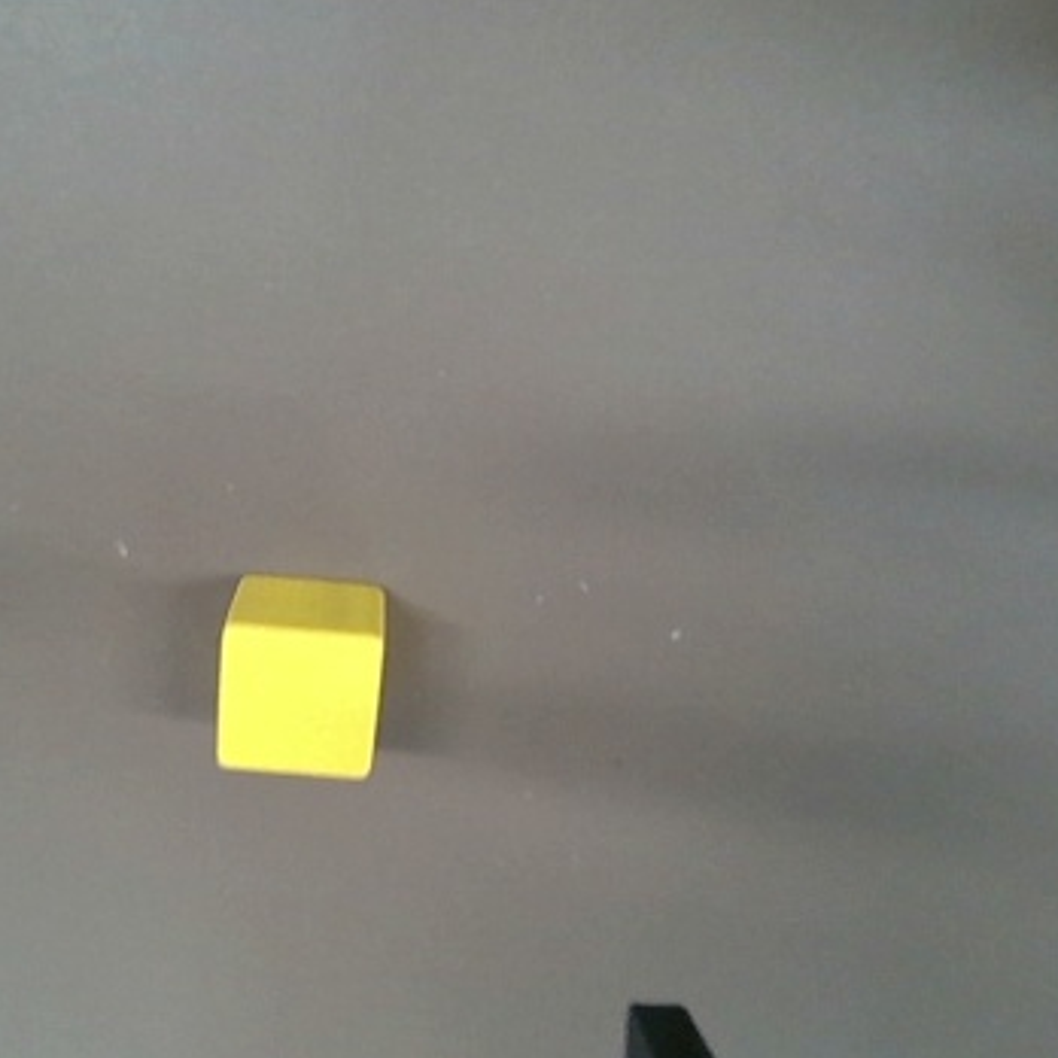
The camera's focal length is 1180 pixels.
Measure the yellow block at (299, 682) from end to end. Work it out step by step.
Actual size ~ 6.7 cm
Edges: (292, 774), (309, 577)
Size in pixels = sqrt((309 - 292)**2 + (774 - 577)**2) = 198 px
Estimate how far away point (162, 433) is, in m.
0.39
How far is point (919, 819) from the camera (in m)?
0.43
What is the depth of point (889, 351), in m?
0.37
